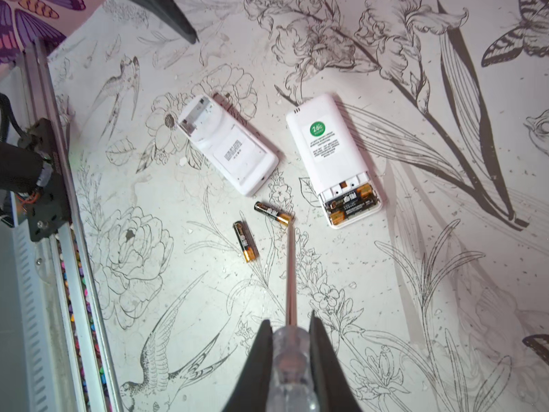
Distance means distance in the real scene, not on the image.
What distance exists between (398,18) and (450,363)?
31.6 centimetres

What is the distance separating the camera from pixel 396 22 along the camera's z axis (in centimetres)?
24.2

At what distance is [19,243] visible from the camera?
0.39 metres

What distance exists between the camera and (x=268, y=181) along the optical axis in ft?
0.86

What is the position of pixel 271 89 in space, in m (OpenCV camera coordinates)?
(-0.003, -0.134, 0.283)

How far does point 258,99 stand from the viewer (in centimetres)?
28.7

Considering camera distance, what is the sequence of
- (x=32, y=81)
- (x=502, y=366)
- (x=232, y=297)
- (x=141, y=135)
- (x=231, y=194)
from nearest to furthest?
(x=502, y=366)
(x=232, y=297)
(x=231, y=194)
(x=141, y=135)
(x=32, y=81)

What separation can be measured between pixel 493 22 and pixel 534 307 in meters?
0.24

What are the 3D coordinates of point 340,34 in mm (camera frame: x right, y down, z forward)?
(78, -189, 263)

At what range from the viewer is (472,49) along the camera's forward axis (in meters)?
0.21

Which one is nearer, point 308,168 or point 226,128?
point 308,168

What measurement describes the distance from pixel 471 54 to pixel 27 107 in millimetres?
704

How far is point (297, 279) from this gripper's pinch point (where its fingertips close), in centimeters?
13.9

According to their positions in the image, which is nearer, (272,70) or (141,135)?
(272,70)

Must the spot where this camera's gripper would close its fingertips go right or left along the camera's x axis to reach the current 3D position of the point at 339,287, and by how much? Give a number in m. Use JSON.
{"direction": "right", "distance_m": 0.056}

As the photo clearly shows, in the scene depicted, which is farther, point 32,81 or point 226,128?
point 32,81

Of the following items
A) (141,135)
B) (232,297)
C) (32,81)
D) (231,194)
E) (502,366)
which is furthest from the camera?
(32,81)

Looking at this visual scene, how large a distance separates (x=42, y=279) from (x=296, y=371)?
0.45 m

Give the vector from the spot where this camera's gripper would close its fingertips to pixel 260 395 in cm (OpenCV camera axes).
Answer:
(-0.8, -0.5, -3.8)

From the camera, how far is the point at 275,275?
23.9 centimetres

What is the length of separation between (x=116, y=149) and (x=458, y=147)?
434 millimetres

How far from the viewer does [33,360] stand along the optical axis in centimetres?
33.2

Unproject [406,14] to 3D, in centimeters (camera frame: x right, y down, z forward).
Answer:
(14.4, -19.5, 24.0)

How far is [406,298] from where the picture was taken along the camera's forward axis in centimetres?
19.5

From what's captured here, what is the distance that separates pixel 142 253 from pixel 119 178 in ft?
0.38

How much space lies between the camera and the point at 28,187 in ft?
1.21

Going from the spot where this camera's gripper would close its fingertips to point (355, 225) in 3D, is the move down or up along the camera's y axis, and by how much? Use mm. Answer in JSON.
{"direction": "up", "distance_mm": 31}
